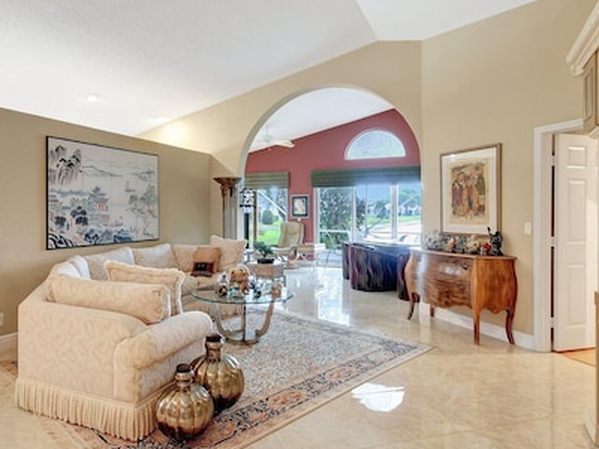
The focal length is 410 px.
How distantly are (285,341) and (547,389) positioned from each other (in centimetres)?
211

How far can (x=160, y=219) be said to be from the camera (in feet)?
18.4

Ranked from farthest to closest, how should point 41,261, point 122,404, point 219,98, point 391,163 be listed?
point 391,163 > point 219,98 > point 41,261 > point 122,404

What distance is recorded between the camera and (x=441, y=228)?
514 cm

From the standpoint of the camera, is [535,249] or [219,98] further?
[219,98]

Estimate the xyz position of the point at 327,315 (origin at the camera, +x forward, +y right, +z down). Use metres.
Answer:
(5.29, 0.31, 1.12)

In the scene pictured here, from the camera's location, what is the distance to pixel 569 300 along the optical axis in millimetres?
4295

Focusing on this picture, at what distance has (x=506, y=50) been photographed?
168 inches

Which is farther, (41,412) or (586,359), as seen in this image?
(586,359)

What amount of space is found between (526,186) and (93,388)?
4140 mm

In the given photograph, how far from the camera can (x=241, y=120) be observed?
645cm

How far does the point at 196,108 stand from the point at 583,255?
5.55 m

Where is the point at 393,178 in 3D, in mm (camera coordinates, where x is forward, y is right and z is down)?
(9394, 2022, -1055)

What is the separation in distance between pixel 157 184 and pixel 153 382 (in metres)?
3.63

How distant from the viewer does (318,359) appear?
3.72 metres

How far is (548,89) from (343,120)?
5913 mm

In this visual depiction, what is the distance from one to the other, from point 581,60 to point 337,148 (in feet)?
24.8

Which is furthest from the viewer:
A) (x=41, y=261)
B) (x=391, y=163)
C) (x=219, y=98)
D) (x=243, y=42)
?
(x=391, y=163)

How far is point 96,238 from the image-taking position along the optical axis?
457 cm

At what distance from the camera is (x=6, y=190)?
354 centimetres

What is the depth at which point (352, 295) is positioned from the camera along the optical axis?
654 centimetres

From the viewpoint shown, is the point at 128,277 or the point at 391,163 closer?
the point at 128,277

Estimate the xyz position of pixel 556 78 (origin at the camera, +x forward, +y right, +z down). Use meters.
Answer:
(3.91, 2.27, -1.33)
